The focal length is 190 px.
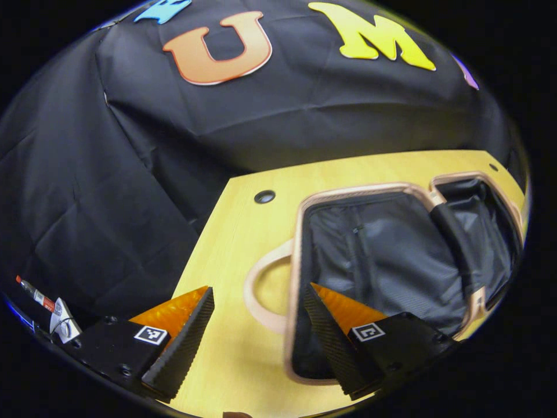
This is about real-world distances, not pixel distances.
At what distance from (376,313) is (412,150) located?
531mm

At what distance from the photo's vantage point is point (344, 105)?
1.143 feet

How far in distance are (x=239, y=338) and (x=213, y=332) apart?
0.04m

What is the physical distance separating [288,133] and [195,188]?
33.4 centimetres

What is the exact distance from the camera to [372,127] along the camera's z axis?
377 mm

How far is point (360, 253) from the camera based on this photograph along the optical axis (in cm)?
21.3

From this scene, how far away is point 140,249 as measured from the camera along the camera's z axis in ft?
1.30

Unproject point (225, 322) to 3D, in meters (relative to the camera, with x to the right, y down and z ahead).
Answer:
(-0.067, 0.173, 0.195)

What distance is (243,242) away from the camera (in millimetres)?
321

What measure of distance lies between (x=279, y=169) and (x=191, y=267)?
0.36 m

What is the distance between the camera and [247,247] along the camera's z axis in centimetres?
30.8

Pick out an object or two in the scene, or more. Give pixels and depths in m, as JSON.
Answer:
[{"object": "handle", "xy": [262, 293], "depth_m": 0.225}, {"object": "suitcase", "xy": [401, 249], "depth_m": 0.196}, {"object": "table", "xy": [239, 232], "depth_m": 0.345}]

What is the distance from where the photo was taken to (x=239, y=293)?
231 millimetres

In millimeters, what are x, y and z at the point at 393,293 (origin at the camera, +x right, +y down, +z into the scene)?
(135, 107, 159)

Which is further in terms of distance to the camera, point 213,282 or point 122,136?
point 122,136

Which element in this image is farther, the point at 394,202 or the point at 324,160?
the point at 324,160

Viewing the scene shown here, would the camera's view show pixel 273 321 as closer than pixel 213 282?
Yes

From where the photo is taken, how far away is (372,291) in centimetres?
17.1
